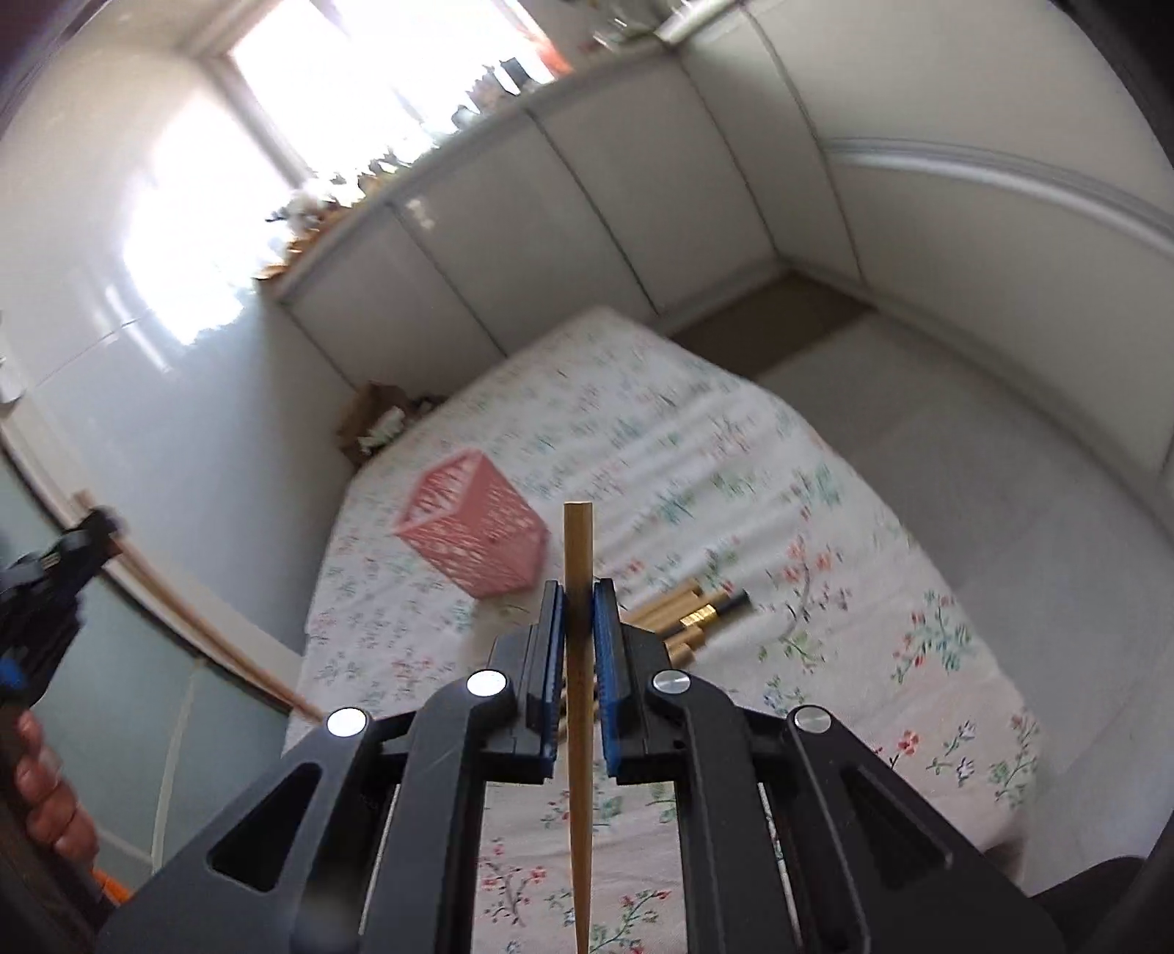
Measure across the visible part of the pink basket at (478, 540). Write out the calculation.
Actual span ≈ 8.8 cm
Edges: (441, 573), (514, 488)
Apparent span = √((514 − 441)² + (573 − 488)²) = 112 px
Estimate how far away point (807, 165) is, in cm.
62.4
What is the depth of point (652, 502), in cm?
33.4
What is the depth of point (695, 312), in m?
1.105
